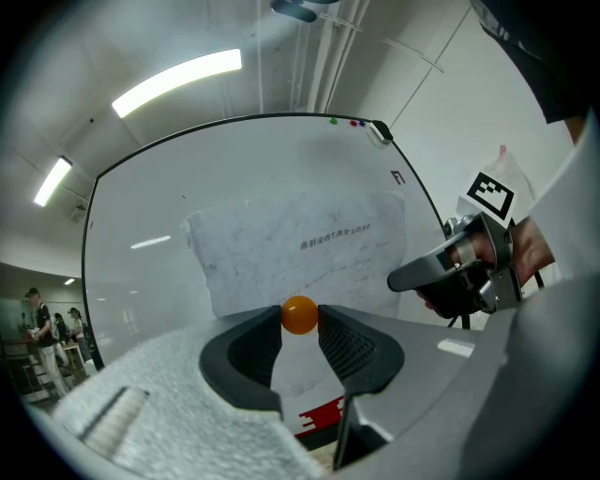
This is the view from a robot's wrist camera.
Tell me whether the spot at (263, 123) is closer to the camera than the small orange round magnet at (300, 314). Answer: no
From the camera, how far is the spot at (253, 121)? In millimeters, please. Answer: roughly 376 millimeters
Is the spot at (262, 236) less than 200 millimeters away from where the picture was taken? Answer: no
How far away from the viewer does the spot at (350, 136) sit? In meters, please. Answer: roughly 0.440 meters
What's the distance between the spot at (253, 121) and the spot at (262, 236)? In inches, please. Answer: roughly 15.8 inches
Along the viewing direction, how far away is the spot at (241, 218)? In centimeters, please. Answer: roughly 27.7 centimeters
